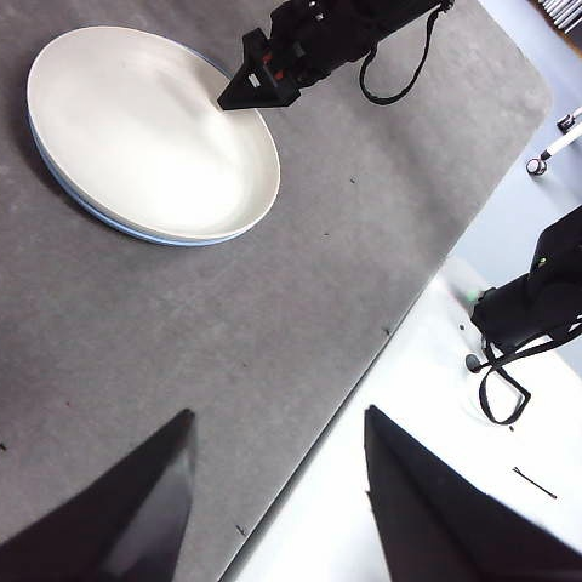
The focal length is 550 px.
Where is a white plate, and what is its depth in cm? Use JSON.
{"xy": [146, 127], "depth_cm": 46.0}
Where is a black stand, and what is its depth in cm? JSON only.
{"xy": [552, 278], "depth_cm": 46.1}
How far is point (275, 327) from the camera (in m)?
0.449
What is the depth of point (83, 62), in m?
0.441
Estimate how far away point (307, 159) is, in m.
0.546
